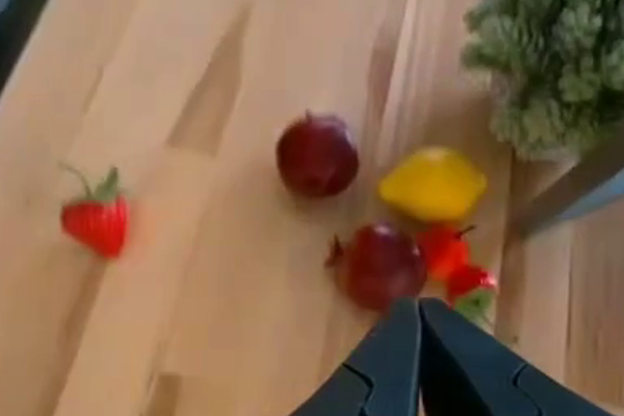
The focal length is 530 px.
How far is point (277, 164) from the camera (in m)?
0.32
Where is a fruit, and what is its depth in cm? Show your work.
Position in the image: (319, 163)
Endpoints: (303, 117), (329, 195)
Size in the image = √((329 − 303)² + (195 − 117)²) = 82 px
Real size ≈ 4.5 cm
Distance from the camera = focal length × real size / size in the image = 530 × 4.5 / 82 = 29.1 cm
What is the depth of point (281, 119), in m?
0.33
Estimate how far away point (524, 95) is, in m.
0.26
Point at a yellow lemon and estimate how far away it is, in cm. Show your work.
Position in the image: (434, 186)
Endpoints: (400, 163), (471, 209)
Size in the image = √((471 − 400)² + (209 − 163)²) = 85 px
Real size ≈ 4.7 cm
Distance from the camera = focal length × real size / size in the image = 530 × 4.7 / 85 = 29.3 cm
